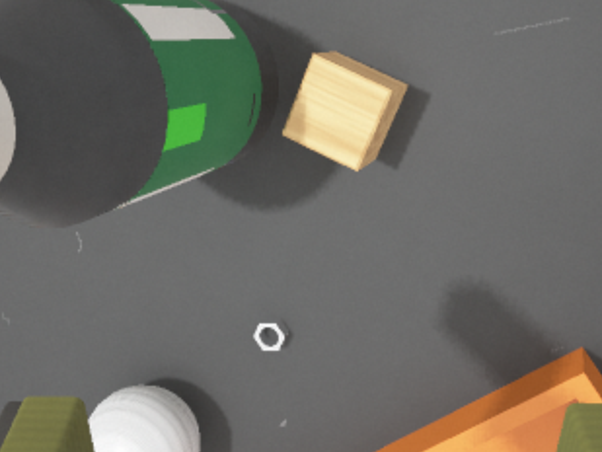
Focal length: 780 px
1. Am I right that the bottle at (53, 100) is closer to the camera than the ball at (143, 443), or not? Return a boolean.
True
2. Estimate the camera's range to the nut at (265, 339). I need it in mm. A rough figure will do. Don't use digits.
Two hundred sixty-four millimetres.
3. Distance from the ball at (143, 443) to the bottle at (53, 100), in mm? A rough figure will do. Don't use digits.
One hundred thirty-five millimetres.
4. Verify: point (71, 316) has smaller depth from the camera than the block at (343, 110). Return a boolean.
False
5. Give the depth of point (302, 398) relative to the camera. I need it in mm. A rough figure will do. Don't use digits.
Two hundred sixty-eight millimetres.
6. How far off is point (384, 398) from whoever took this picture, in mm? A rough figure will do. Don't use digits.
Two hundred fifty-eight millimetres.
7. How much distance separates the camera from point (384, 133), in mm? A rough figure will do. Don't use digits.
Two hundred thirty-three millimetres.
8. Can you tell how far point (386, 378) is from the camera, in mm? A rough figure will do. Don't use digits.
Two hundred fifty-six millimetres.
